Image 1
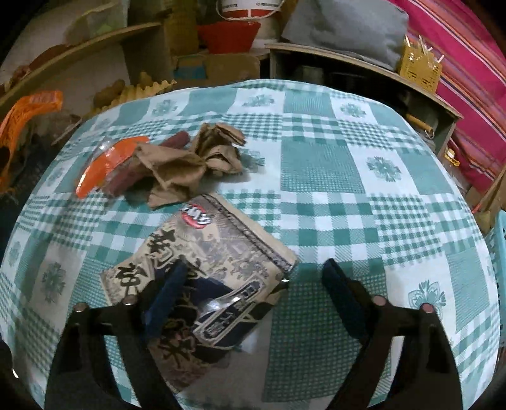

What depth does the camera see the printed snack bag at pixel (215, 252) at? approximately 0.112 m
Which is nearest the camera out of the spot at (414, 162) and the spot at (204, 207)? the spot at (204, 207)
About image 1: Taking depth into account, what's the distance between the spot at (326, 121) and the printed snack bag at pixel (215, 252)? approximately 0.230 m
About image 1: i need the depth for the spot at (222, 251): approximately 0.113 m
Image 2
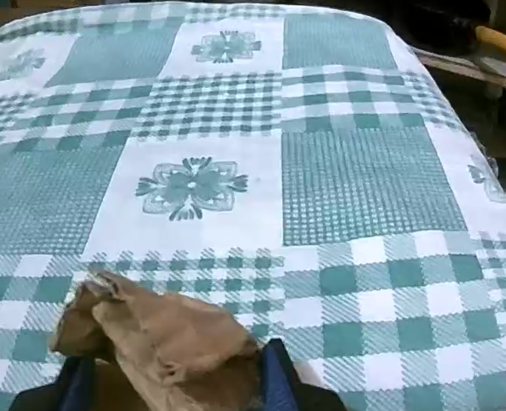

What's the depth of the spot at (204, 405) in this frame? approximately 0.103 m
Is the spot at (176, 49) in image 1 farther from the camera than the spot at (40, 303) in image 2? yes
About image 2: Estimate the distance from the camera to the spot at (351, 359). approximately 0.139 m
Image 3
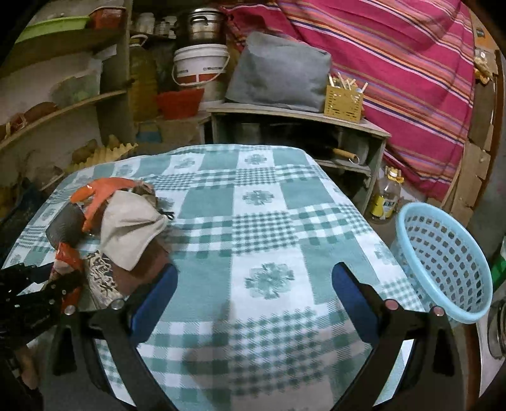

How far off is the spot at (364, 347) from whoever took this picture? approximately 0.119 m
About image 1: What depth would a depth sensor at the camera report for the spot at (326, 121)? approximately 0.238 m
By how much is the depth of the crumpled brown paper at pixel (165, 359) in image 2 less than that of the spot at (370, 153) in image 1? 0.094 m
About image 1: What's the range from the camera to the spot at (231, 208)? approximately 0.141 m
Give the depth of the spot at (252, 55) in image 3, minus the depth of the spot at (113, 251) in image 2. 0.481 m
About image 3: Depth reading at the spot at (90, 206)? approximately 0.194 m
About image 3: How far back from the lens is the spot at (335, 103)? approximately 0.641 m
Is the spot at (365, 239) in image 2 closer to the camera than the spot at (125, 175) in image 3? yes
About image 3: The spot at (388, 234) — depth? approximately 0.937 m
